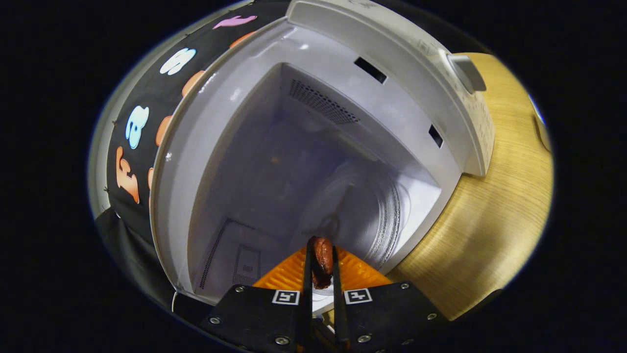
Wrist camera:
Depth estimate for point (422, 273), please. I need it in cm. Tell me briefly.
The picture puts point (422, 273) at a depth of 12.8 centimetres.
please estimate depth for point (285, 292)
I need it in cm. Tell me briefly.
The camera sees point (285, 292) at a depth of 6.0 centimetres.
How long would a straight line from point (438, 248) to point (422, 273) be, in cm? Answer in a sentence.
In the real scene, point (438, 248) and point (422, 273) are separated by 3.9 centimetres, point to point.
i need the depth for point (292, 260)
I need it in cm. Tell me briefly.
The picture puts point (292, 260) at a depth of 10.6 centimetres.
Figure out whether point (316, 271) or point (438, 248) is nearer the camera. Answer in a sentence.
Point (438, 248) and point (316, 271) differ in depth, and the closer of them is point (316, 271).
Work out how far point (287, 269) is from point (356, 270). I need it in cm. Answer in a sentence.
The real-world distance between point (287, 269) and point (356, 270) is approximately 4.6 centimetres.
